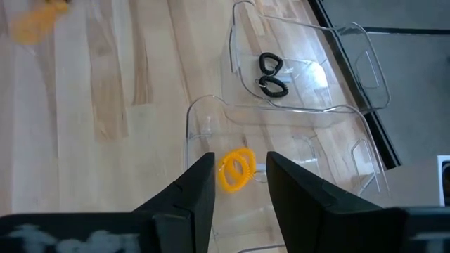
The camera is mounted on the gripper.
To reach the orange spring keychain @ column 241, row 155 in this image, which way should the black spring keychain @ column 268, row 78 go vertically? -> Down
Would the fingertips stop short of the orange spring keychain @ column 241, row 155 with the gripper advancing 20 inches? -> No
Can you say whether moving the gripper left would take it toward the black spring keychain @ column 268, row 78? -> No
